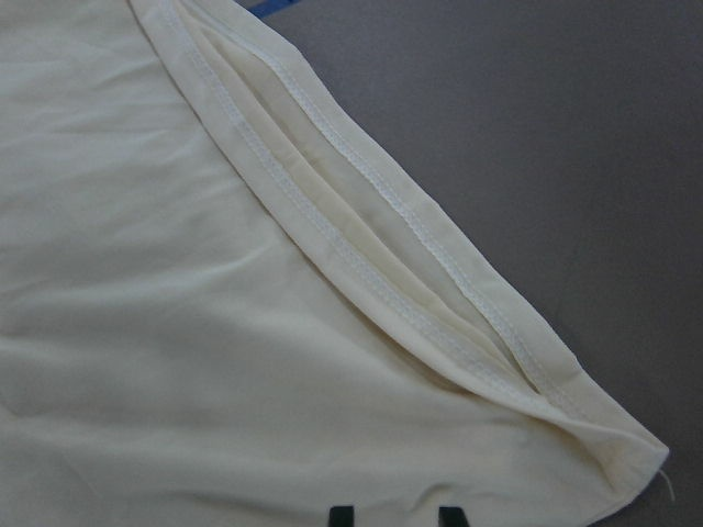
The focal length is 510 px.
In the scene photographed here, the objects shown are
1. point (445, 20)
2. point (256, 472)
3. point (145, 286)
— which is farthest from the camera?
point (445, 20)

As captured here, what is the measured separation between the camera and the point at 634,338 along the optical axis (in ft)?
0.748

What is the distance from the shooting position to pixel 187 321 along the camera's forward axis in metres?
0.225

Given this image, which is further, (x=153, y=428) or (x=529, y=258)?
(x=529, y=258)

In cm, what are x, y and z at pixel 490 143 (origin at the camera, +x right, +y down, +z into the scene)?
(7.1, -6.1, 26.0)

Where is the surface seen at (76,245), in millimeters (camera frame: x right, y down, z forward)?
(-130, -8, 238)

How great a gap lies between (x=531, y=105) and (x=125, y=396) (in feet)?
0.790

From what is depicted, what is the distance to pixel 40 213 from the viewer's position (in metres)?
0.243

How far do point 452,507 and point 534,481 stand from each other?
36 mm

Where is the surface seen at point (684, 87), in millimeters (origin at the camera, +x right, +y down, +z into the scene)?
(174, -92, 265)

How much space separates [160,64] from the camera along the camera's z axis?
0.277m

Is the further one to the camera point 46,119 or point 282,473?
point 46,119

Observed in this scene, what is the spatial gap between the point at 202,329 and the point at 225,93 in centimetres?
12.7

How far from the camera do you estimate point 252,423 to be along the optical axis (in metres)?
0.214

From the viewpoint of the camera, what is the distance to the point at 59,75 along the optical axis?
0.275 metres

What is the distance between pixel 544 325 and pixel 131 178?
209 millimetres

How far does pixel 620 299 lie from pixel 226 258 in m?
0.183

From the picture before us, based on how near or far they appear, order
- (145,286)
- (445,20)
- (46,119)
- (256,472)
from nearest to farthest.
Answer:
(256,472) → (145,286) → (46,119) → (445,20)

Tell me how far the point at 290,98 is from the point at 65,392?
0.581 ft

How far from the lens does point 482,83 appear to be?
27.1 cm

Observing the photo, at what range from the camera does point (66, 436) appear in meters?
0.213

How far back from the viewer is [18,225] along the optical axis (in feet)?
0.791

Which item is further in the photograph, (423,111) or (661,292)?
(423,111)
